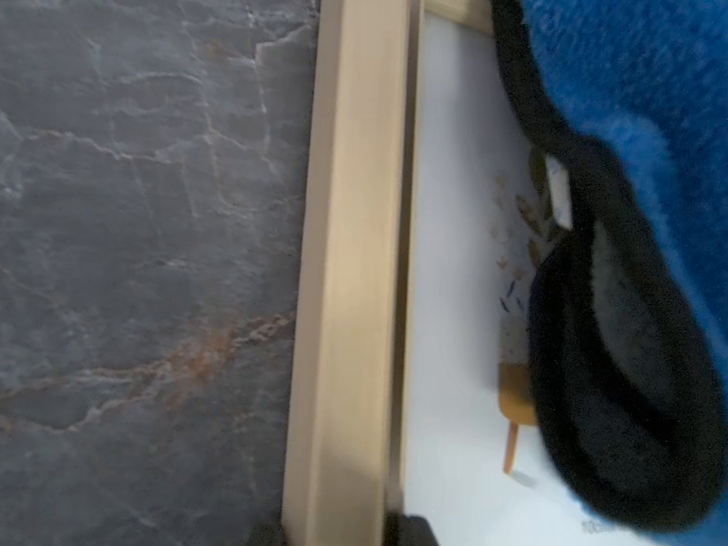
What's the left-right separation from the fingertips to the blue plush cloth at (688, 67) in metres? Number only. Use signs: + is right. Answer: 0.071
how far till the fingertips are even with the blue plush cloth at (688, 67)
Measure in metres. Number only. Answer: 0.030
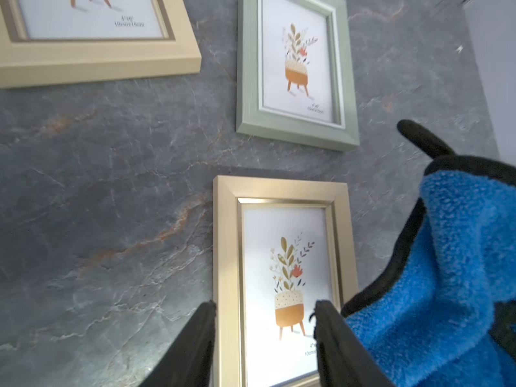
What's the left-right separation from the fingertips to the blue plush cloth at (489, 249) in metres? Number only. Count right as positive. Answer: 0.103
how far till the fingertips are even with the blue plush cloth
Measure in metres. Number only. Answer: 0.013
